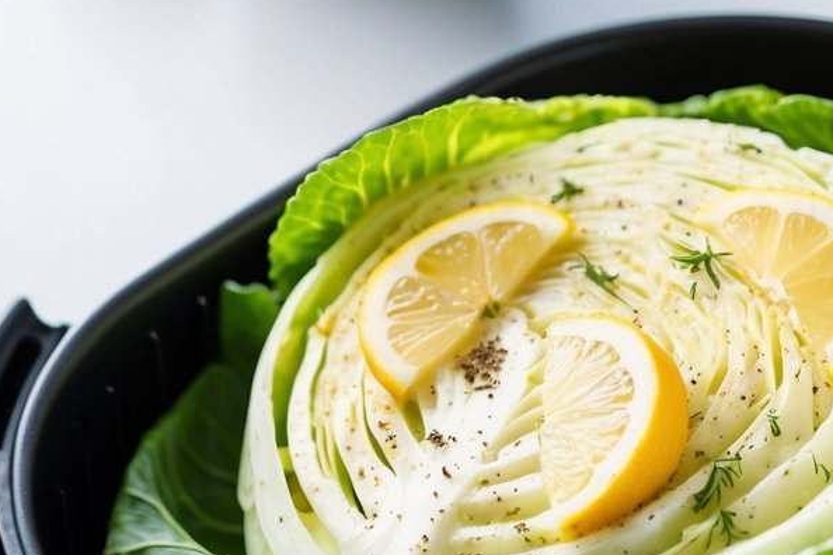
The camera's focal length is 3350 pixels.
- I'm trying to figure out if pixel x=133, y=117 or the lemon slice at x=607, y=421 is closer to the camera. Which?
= lemon slice at x=607, y=421
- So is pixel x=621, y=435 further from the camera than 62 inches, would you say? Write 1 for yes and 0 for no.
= 0
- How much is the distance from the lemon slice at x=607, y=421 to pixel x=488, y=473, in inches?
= 1.2
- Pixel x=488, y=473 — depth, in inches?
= 28.5
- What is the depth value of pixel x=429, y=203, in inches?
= 31.1
